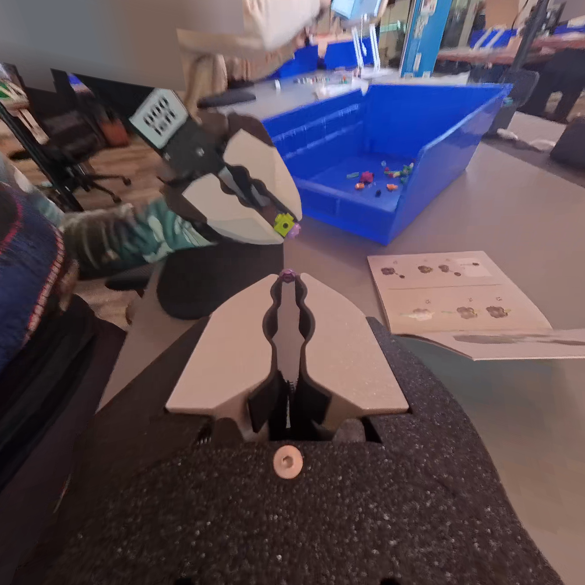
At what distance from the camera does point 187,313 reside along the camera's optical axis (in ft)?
0.727

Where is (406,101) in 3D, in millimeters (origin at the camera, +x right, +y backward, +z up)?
(187, -402, 313)

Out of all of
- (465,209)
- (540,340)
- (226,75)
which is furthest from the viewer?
(226,75)

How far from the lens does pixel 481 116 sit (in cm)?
28.2

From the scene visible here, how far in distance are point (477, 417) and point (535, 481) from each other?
0.114 feet

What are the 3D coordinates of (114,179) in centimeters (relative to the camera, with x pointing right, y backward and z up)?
(-186.2, -257.1, 118.2)

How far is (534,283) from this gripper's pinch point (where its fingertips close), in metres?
0.236

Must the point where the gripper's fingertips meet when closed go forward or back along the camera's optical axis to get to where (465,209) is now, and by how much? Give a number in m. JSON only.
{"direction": "forward", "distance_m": 0.173}

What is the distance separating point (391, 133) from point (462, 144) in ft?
0.645

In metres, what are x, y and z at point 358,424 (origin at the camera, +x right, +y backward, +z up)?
(0.016, -0.060, -0.032)

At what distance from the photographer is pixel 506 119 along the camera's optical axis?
465mm

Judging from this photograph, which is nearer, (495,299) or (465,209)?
(495,299)

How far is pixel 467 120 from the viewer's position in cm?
24.3

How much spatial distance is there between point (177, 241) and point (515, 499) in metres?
0.343

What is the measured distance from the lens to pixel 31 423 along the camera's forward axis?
0.168m

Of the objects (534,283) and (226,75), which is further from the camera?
(226,75)

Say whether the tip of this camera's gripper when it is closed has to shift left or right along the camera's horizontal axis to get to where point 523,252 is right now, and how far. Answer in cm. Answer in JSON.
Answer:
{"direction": "right", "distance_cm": 24.0}

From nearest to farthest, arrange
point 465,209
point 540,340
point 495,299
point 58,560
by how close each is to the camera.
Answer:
point 58,560 → point 540,340 → point 495,299 → point 465,209

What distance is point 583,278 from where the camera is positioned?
223mm

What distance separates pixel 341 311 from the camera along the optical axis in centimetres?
9.9

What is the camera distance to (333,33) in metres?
1.329

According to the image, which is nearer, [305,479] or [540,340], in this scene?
[305,479]

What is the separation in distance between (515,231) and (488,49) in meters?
2.788

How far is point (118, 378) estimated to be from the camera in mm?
191

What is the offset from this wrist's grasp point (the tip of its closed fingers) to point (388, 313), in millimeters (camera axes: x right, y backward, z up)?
(85, -66, -26)

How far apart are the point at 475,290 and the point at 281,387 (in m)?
0.191

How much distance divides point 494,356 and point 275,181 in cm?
13.9
